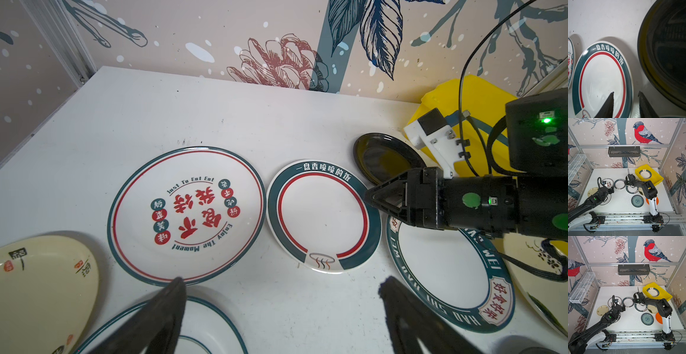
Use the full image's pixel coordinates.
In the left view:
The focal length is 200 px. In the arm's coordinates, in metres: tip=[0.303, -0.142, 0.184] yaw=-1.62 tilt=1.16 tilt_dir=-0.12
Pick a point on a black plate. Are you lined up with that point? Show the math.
Black plate: pixel (381, 156)
Going straight down, the gripper lands at: (256, 323)
Error right in the picture ≈ 0.237 m
Error up in the picture ≈ 0.266 m
Picture right, in the arm's axes = (cos(yaw), sin(yaw)) = (cos(-1.62), sin(-1.62)) = (-0.049, -0.999)
Picture up, in the arm's axes = (-sin(yaw), cos(yaw)) = (0.999, -0.049)
Move = error right × picture right + error up × picture up = 0.237 × (-0.049, -0.999) + 0.266 × (0.999, -0.049) = (0.254, -0.250) m
Goal = tip + move = (0.303, -0.142) + (0.254, -0.250) = (0.557, -0.392) m
Length of the move = √(0.254² + (-0.250)²) = 0.356 m
Lined up (within 0.02 m)? 0.356 ≥ 0.02, so no
